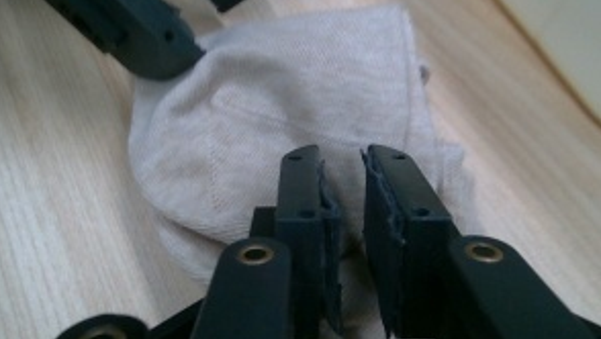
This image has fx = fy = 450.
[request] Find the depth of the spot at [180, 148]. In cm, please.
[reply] 10.5
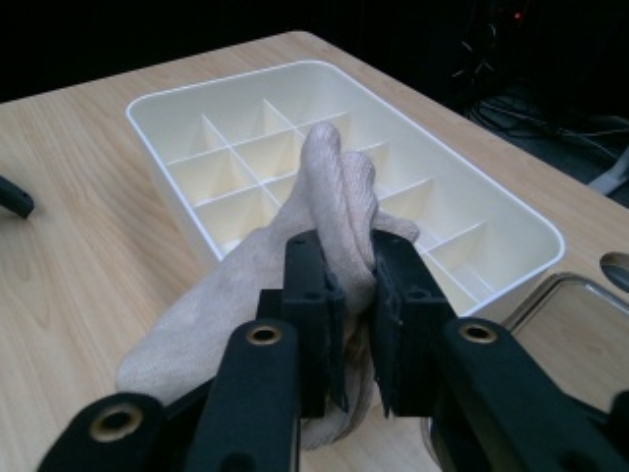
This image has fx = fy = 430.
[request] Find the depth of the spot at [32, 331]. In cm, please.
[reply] 28.2
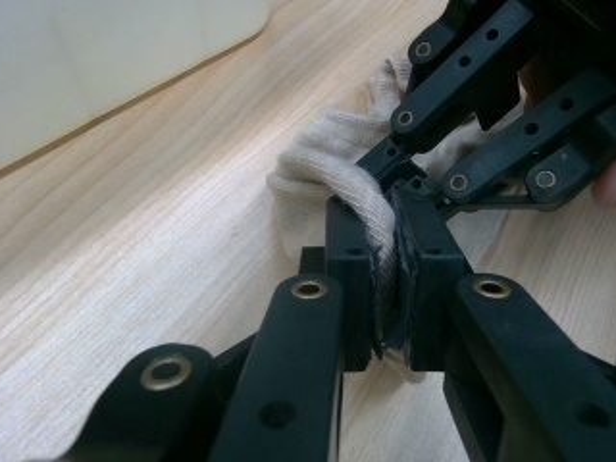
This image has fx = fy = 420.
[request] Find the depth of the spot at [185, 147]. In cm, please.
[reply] 17.6
